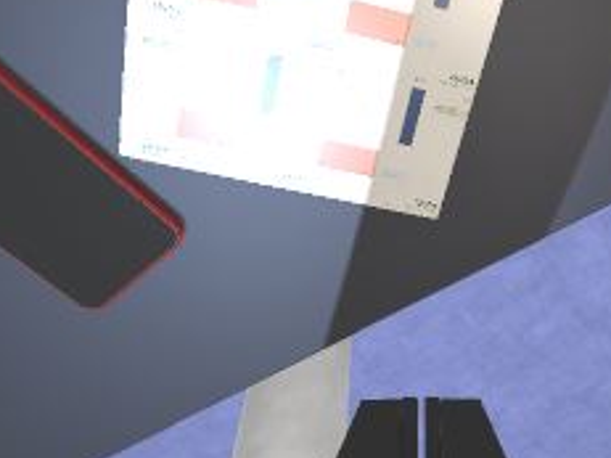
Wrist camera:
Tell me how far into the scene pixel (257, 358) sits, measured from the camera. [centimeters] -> Pixel (257, 358) sits about 43.1 cm away.
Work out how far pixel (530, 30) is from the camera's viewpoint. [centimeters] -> That's 32.9 cm.
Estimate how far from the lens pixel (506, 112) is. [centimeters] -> It's about 34.9 cm away.
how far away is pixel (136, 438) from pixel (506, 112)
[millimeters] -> Roughly 287 mm in a straight line.
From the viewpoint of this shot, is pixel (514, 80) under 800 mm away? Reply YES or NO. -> YES
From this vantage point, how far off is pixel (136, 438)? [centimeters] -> The depth is 46.6 cm.
